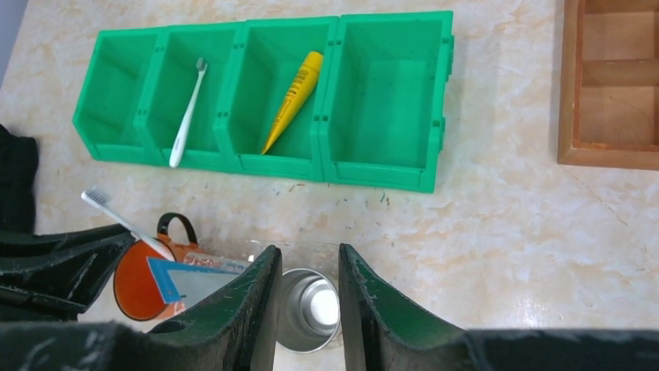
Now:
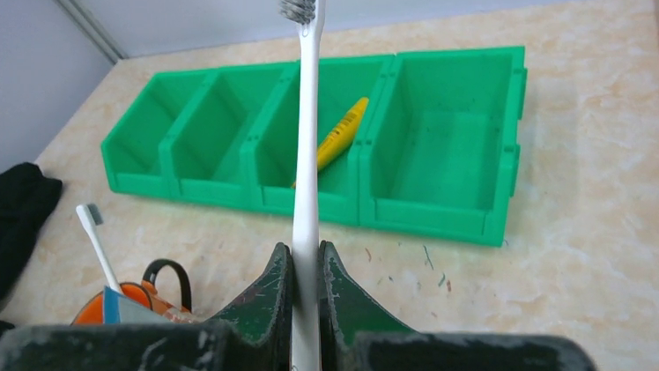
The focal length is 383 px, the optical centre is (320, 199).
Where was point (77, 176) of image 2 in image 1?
[46, 130]
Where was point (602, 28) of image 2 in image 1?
out of view
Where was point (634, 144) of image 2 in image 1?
[525, 70]
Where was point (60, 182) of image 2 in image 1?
[32, 140]
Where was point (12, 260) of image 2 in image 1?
[22, 219]
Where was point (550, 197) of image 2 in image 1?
[460, 123]
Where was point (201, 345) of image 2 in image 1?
on the gripper
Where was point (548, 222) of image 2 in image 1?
[458, 144]
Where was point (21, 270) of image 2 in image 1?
[33, 226]
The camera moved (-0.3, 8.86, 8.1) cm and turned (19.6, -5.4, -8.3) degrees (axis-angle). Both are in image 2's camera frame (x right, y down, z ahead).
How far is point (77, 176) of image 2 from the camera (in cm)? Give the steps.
In image 1: (46, 130)
Lens distortion: small
Without the rotation = (46, 130) rotated by (-19.6, 5.4, 8.3) degrees = (104, 228)
Disparity in y = 228 - 176 = 52 px
Pixels from centre = 228 - 199 = 29 px
Depth = (focal length * move down - pixels from centre * move ahead) / disparity = (383 * 8.86 - 29 * 8.1) / 52 = (3393.38 - 234.9) / 52 = 3158.48 / 52 = 60.7 cm
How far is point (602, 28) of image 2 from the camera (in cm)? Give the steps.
In image 1: out of view, so can't triangulate
Depth by eye ~ 42.6 cm
